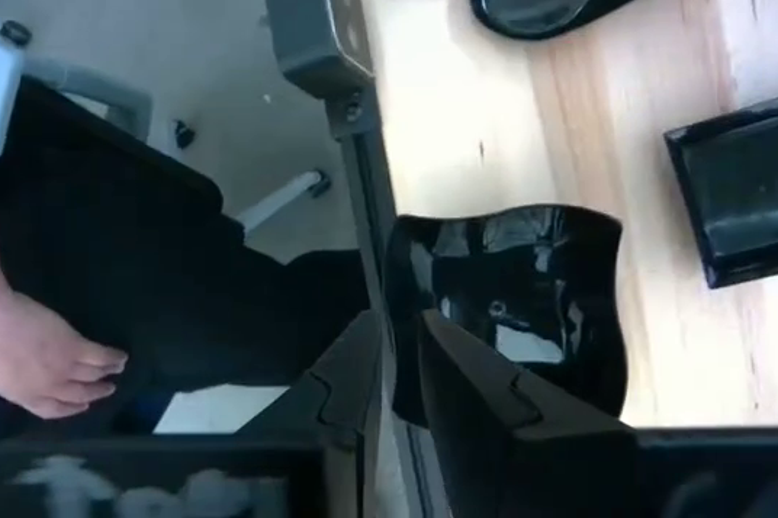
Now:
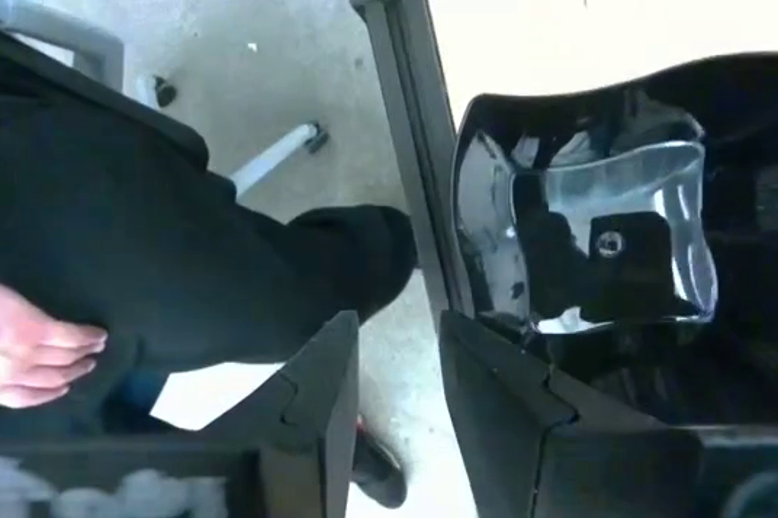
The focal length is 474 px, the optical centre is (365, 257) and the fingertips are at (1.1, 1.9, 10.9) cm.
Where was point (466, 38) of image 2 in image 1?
[405, 166]
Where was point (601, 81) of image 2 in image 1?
[479, 211]
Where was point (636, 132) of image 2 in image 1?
[506, 241]
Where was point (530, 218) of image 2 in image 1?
[444, 289]
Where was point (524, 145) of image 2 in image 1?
[441, 242]
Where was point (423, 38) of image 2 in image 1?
[377, 164]
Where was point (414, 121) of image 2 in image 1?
[371, 213]
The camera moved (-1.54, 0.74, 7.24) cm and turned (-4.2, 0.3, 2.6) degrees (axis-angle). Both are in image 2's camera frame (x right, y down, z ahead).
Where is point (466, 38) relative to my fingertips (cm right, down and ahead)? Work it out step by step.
Same point in image 1: (405, 166)
Lens distortion: small
Corrected for the turn = (405, 166) rotated by (4.2, -0.3, -2.6) degrees = (398, 128)
Parallax in y = 128 - 38 = 90 px
Pixels from centre = 128 - 257 = -129 px
Depth = (focal length * move down - pixels from centre * move ahead) / parallax = (474 * 0.74 - (-129) * 7.24) / 90 = (350.76 - (-933.96)) / 90 = 1284.72 / 90 = 14.3 cm
Right of the camera = (x - centre x) * depth / focal length = (466 - 365) * 14.3 / 474 = 3.0 cm
Down from the camera = (y - centre y) * depth / focal length = (38 - 257) * 14.3 / 474 = -6.6 cm
Offset = (right, down, depth) - fingertips = (3.0, -6.6, 14.3) - (1.1, 1.9, 10.9) = (1.9, -8.5, 3.4) cm
Between the fingers? no
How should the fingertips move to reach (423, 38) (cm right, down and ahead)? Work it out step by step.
Same point in image 1: (377, 164)
Lens distortion: small
Corrected for the turn = (377, 164) rotated by (4.2, -0.3, -2.6) degrees = (370, 127)
Parallax in y = 127 - 38 = 89 px
Pixels from centre = 127 - 257 = -130 px
Depth = (focal length * move down - pixels from centre * move ahead) / parallax = (474 * 0.74 - (-130) * 7.24) / 89 = (350.76 - (-941.2)) / 89 = 1291.96 / 89 = 14.5 cm
Right of the camera = (x - centre x) * depth / focal length = (423 - 365) * 14.5 / 474 = 1.8 cm
Down from the camera = (y - centre y) * depth / focal length = (38 - 257) * 14.5 / 474 = -6.7 cm
Offset = (right, down, depth) - fingertips = (1.8, -6.7, 14.5) - (1.1, 1.9, 10.9) = (0.7, -8.6, 3.6) cm
Between the fingers? no
